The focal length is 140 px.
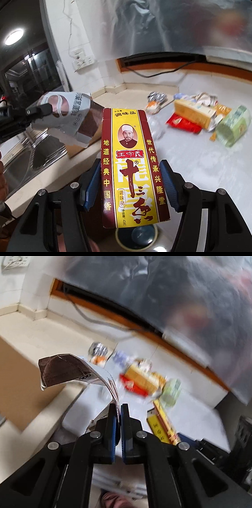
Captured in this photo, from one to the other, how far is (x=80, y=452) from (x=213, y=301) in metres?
0.535

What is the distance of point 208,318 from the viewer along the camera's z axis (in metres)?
0.386

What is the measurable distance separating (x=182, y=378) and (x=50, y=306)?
28.05 inches

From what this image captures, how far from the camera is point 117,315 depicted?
0.500 m

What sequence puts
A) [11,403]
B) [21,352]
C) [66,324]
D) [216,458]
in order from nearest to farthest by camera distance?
[216,458] → [11,403] → [21,352] → [66,324]

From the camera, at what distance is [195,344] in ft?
1.483

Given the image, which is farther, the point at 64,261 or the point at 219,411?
the point at 219,411

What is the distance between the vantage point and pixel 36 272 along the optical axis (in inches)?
14.67

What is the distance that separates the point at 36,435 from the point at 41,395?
9.7cm

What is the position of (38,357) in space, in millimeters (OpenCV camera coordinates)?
(-265, -71, 349)

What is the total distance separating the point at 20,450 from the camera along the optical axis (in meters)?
0.166

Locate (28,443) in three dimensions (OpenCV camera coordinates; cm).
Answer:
(-17.2, 11.6, 18.4)

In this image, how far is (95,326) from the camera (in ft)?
1.789

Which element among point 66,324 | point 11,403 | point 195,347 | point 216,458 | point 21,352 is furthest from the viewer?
point 66,324

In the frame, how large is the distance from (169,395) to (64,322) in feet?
1.820

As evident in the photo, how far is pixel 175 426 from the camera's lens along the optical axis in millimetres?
398

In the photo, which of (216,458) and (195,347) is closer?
(216,458)

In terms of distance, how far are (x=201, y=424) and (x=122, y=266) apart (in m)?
0.650

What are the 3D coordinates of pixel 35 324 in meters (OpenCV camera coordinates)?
(-0.402, -0.245, 0.473)

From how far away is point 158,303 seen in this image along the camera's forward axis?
407 mm

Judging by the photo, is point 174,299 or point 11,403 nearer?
point 11,403

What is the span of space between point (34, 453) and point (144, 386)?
0.366m

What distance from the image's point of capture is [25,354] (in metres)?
0.328
